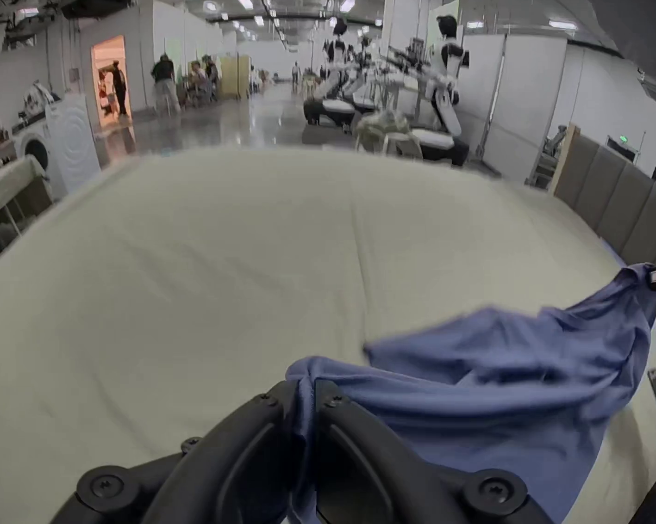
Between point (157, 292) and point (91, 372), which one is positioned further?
point (157, 292)

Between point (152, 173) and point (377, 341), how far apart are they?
76.5cm

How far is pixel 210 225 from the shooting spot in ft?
1.45

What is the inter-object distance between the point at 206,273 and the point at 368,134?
1342mm

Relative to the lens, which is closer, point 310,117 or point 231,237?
point 231,237

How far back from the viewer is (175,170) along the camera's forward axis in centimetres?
65.7

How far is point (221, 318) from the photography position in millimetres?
292

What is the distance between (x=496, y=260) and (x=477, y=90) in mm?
3751

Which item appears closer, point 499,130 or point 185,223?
point 185,223

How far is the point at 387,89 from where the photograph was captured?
3451mm

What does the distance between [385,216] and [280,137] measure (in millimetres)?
2910

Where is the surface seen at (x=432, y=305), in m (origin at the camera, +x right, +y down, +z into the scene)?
(0.146, 0.059, 0.347)

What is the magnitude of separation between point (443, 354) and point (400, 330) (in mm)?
61

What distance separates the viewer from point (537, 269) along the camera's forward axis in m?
0.45

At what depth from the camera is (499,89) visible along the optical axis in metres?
2.35

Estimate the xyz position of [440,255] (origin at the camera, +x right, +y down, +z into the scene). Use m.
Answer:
(0.200, -0.012, 0.442)

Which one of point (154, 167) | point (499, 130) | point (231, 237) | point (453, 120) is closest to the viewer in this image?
point (231, 237)

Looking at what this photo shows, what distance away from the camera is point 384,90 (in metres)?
3.63

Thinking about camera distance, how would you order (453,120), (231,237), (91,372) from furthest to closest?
(453,120) > (231,237) > (91,372)

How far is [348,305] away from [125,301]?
0.31 meters

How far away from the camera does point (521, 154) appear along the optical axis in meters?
2.24

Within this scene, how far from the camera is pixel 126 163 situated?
736mm

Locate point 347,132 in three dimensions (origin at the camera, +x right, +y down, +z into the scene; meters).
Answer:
(0.295, -1.782, 3.335)
